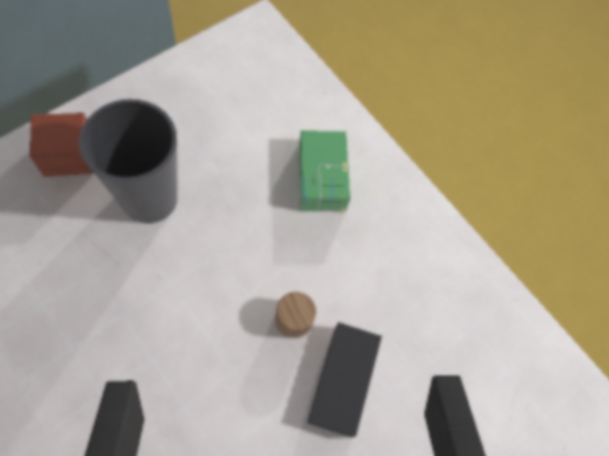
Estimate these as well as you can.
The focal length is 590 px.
Question: How far is the block @ x=345, y=380 from where the picture was taken?
Answer: 0.427 m.

Question: Camera distance of the cup @ x=133, y=153?
Answer: 0.466 m.

Question: How far would I have to move to get from the box @ x=323, y=171 to the block @ x=345, y=380 in a straight line?
Answer: 0.169 m.

Question: From the viewpoint of this shot, is the cylinder @ x=294, y=315 under 1 m away? Write 1 for yes and 0 for no.
Answer: 1

Question: Which one is farther, camera-wise: the surface at x=298, y=23 or the box @ x=323, y=171?
Answer: The surface at x=298, y=23.

Question: Okay, the surface at x=525, y=356 versus the surface at x=272, y=106: which one's closer to the camera?
Answer: The surface at x=525, y=356.

